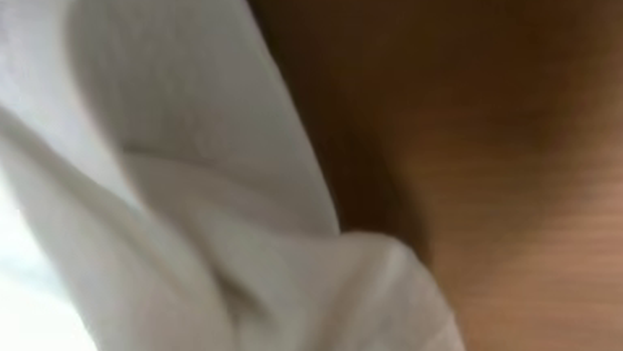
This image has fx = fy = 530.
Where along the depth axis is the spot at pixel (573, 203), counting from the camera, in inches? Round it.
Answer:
3 in
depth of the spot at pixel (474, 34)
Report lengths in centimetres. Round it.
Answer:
6 cm
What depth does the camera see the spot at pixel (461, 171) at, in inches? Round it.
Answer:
3 in
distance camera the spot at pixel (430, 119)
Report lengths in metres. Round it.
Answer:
0.07 m
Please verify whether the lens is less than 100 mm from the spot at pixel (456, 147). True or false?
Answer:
true
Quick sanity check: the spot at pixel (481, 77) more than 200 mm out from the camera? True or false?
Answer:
false
